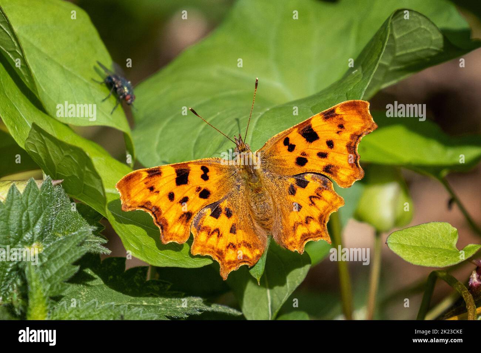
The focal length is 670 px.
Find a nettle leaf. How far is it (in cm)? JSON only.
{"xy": [130, 291], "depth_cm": 10.8}
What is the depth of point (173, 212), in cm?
10.3
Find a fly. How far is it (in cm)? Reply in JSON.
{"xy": [117, 87], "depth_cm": 12.8}
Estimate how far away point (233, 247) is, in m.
0.104
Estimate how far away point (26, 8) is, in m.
0.115
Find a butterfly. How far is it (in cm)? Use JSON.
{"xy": [256, 188], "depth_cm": 11.2}
